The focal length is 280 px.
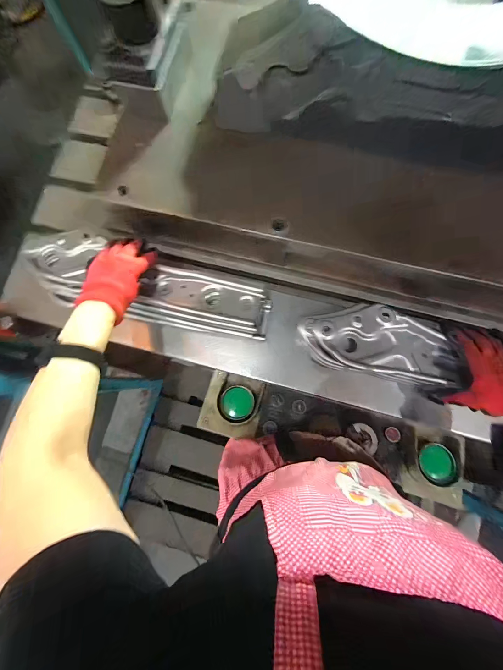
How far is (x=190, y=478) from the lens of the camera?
55.40 inches

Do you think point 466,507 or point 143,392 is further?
point 143,392

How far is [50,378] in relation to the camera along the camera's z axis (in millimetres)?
310

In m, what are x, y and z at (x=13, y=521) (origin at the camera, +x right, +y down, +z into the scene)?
(-0.198, 0.156, 0.233)

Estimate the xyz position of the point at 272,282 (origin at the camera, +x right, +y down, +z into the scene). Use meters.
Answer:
(0.040, -0.101, 0.542)

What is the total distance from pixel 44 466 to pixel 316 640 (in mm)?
254

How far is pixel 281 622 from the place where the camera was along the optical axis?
0.535 ft

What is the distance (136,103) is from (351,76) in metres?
0.307

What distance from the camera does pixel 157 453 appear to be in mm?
1377

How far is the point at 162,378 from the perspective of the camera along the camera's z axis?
55.28 inches

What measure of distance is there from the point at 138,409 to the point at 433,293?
4.260 ft

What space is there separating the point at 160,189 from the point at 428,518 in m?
0.546

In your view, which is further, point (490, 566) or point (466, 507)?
point (466, 507)

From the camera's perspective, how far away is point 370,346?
449 mm

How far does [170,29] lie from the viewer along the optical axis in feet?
1.283

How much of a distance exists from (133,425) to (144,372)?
0.257m

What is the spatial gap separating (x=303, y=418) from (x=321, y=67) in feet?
1.843

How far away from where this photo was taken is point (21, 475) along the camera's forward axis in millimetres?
250

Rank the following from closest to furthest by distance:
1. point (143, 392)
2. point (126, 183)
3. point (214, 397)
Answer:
point (126, 183) → point (214, 397) → point (143, 392)

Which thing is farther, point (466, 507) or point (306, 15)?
point (466, 507)

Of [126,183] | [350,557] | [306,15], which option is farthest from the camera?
[126,183]

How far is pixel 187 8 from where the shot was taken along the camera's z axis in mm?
486

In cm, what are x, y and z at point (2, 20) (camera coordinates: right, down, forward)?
(-150.6, -190.3, 169.4)
